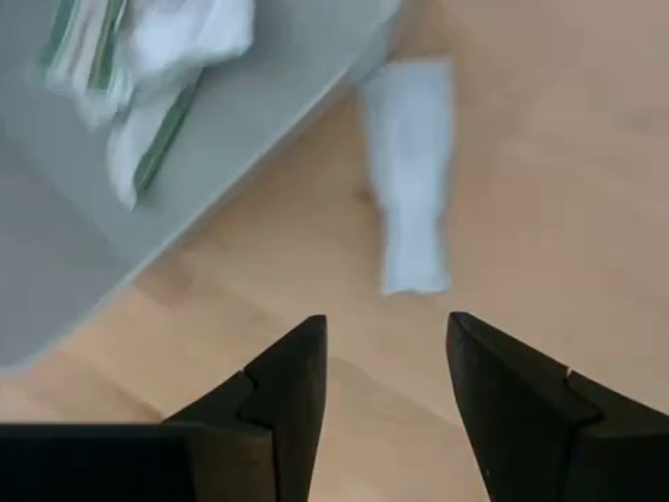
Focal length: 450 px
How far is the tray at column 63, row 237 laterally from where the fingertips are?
From here, 13.5 cm to the left.
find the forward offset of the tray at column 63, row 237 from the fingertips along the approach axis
Roughly 9.5 cm ahead of the tips.
